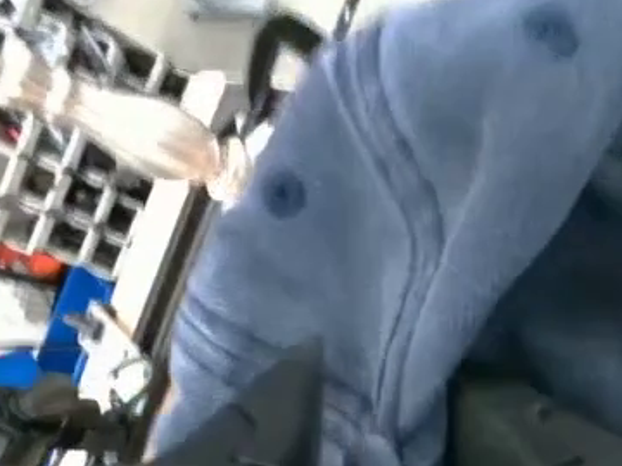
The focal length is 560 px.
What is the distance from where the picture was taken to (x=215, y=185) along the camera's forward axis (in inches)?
17.35

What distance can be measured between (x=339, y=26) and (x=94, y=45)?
34.00 inches

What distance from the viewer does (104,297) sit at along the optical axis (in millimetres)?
2297

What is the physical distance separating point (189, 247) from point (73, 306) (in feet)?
6.472

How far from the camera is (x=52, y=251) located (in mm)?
2075

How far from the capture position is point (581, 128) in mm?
93

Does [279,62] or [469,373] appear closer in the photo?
[469,373]

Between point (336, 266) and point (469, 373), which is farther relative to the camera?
point (336, 266)

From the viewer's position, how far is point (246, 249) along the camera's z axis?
11.2cm

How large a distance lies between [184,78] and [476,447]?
2.260m

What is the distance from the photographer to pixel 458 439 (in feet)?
0.262

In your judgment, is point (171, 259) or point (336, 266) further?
point (171, 259)

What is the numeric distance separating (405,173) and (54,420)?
0.506 m

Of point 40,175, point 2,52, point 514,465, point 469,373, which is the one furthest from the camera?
point 40,175

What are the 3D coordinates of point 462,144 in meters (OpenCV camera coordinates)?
(0.027, -0.016, 0.100)

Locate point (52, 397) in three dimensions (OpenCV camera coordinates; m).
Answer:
(-0.241, 0.154, 0.509)

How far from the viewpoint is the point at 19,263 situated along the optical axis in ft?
7.917

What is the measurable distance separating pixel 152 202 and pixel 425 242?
61.7cm

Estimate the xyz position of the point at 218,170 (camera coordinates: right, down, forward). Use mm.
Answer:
(-71, -48, 431)

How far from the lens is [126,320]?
2.094 ft

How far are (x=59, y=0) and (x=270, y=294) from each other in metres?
2.187

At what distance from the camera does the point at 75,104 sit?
1.172 ft

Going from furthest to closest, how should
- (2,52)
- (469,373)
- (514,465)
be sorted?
(2,52) → (469,373) → (514,465)
